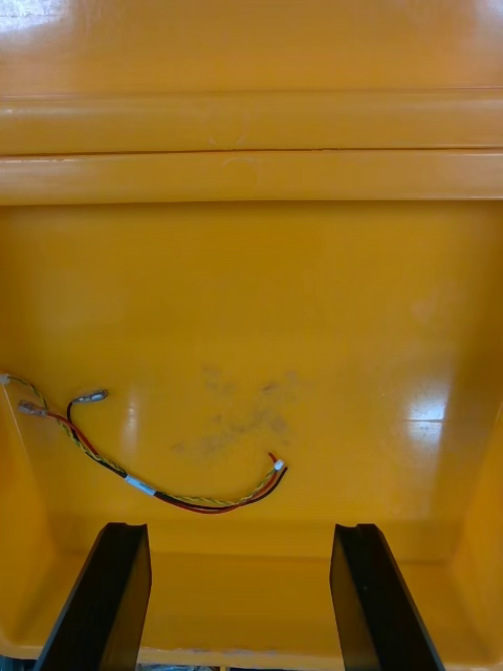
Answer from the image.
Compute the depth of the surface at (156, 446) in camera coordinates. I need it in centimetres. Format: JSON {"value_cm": 26}
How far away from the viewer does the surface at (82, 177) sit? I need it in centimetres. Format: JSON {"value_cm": 13}
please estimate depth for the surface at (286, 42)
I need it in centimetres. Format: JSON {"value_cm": 17}
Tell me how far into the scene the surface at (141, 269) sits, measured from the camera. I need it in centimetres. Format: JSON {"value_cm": 21}
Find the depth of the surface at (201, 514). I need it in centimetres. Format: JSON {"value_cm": 29}
